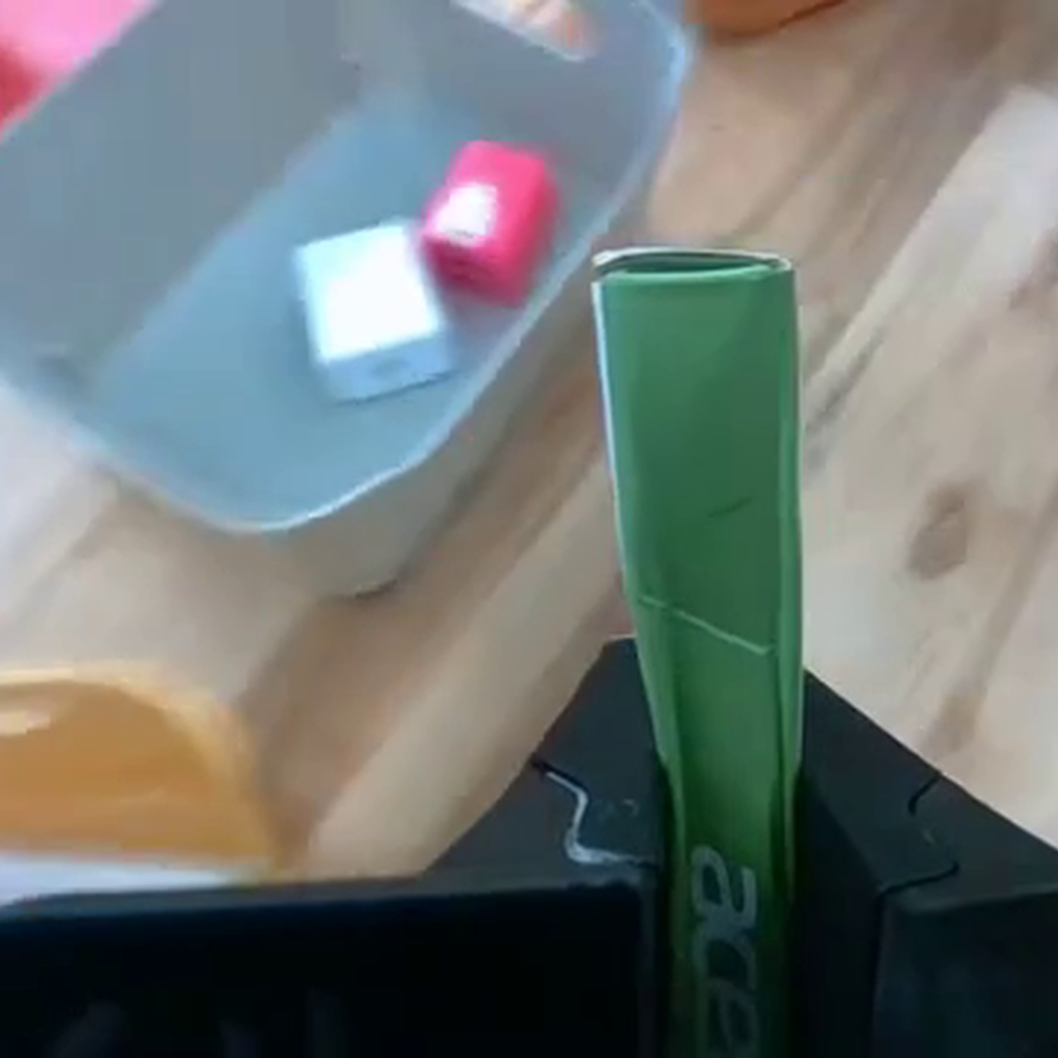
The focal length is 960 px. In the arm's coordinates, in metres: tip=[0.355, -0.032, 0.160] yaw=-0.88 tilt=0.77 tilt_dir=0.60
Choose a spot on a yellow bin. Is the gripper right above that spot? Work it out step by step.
Yellow bin: pixel (7, 765)
Where the gripper would land: (732, 703)
Offset right in the image ≈ -0.153 m
Offset up in the image ≈ 0.015 m, ignoring height (the point only appears below the landing spot because of the viewpoint)
Image right, in the arm's axes = (cos(yaw), sin(yaw)) = (cos(-0.88), sin(-0.88)) = (0.637, -0.771)
Image up, in the arm's axes = (-sin(yaw), cos(yaw)) = (0.771, 0.637)
Move = offset right * image right + offset up * image up = -0.153 * (0.637, -0.771) + 0.015 * (0.771, 0.637) = (-0.086, 0.128) m
Goal = tip + move = (0.355, -0.032) + (-0.086, 0.128) = (0.269, 0.096) m
Length of the move = sqrt((-0.086)^2 + 0.128^2) = 0.154 m
Lined up (within 0.02 m)? 0.154 >= 0.02, so no
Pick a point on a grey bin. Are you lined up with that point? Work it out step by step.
Grey bin: pixel (257, 130)
Where the gripper would land: (732, 703)
Offset right in the image ≈ -0.129 m
Offset up in the image ≈ 0.230 m
Image right, in the arm's axes = (cos(yaw), sin(yaw)) = (cos(-0.88), sin(-0.88)) = (0.637, -0.771)
Image up, in the arm's axes = (-sin(yaw), cos(yaw)) = (0.771, 0.637)
Move = offset right * image right + offset up * image up = -0.129 * (0.637, -0.771) + 0.230 * (0.771, 0.637) = (0.095, 0.246) m
Goal = tip + move = (0.355, -0.032) + (0.095, 0.246) = (0.450, 0.214) m
Length of the move = sqrt(0.095^2 + 0.246^2) = 0.264 m
Lined up (within 0.02 m)? 0.264 >= 0.02, so no
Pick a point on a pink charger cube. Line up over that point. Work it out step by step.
Pink charger cube: pixel (498, 201)
Where the gripper would land: (732, 703)
Offset right in the image ≈ -0.046 m
Offset up in the image ≈ 0.196 m
Image right, in the arm's axes = (cos(yaw), sin(yaw)) = (cos(-0.88), sin(-0.88)) = (0.637, -0.771)
Image up, in the arm's axes = (-sin(yaw), cos(yaw)) = (0.771, 0.637)
Move = offset right * image right + offset up * image up = -0.046 * (0.637, -0.771) + 0.196 * (0.771, 0.637) = (0.122, 0.160) m
Goal = tip + move = (0.355, -0.032) + (0.122, 0.160) = (0.477, 0.128) m
Length of the move = sqrt(0.122^2 + 0.160^2) = 0.201 m
Lined up to begin with (within 0.02 m)? 0.201 >= 0.02, so no
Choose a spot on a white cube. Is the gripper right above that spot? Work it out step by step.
White cube: pixel (365, 289)
Where the gripper would land: (732, 703)
Offset right in the image ≈ -0.085 m
Offset up in the image ≈ 0.165 m
Image right, in the arm's axes = (cos(yaw), sin(yaw)) = (cos(-0.88), sin(-0.88)) = (0.637, -0.771)
Image up, in the arm's axes = (-sin(yaw), cos(yaw)) = (0.771, 0.637)
Move = offset right * image right + offset up * image up = -0.085 * (0.637, -0.771) + 0.165 * (0.771, 0.637) = (0.073, 0.171) m
Goal = tip + move = (0.355, -0.032) + (0.073, 0.171) = (0.428, 0.139) m
Length of the move = sqrt(0.073^2 + 0.171^2) = 0.186 m
Lined up (within 0.02 m)? 0.186 >= 0.02, so no
